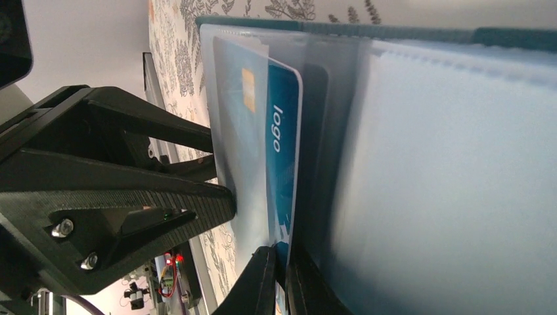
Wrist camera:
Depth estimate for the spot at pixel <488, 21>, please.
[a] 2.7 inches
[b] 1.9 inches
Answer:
b
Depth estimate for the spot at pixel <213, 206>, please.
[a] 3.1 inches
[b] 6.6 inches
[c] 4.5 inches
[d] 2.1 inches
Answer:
c
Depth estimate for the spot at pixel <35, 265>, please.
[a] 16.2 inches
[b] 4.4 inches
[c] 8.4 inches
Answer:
b
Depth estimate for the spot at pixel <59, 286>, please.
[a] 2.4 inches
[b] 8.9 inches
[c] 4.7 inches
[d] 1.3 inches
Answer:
c
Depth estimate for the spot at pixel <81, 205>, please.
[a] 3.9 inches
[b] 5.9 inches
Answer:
a
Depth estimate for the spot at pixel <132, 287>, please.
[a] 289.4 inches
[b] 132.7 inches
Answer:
b
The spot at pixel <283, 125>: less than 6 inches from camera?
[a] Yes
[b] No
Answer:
a
